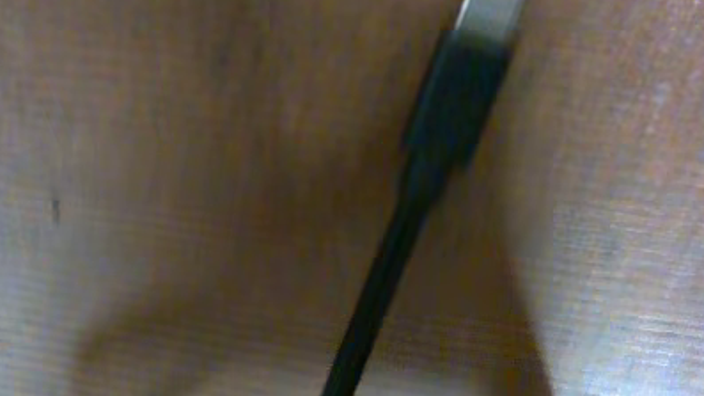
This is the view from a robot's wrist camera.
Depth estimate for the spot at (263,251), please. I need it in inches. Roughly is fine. About 4 in from the camera.
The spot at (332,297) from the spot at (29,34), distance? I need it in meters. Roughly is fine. Looks like 0.07 m.
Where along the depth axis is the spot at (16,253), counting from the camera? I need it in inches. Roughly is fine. The depth is 4 in.
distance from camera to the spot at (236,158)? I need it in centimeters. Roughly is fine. The depth is 10 cm.
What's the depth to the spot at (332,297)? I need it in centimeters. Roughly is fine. About 10 cm from the camera.
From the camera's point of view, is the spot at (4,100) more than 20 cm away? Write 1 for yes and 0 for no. 0
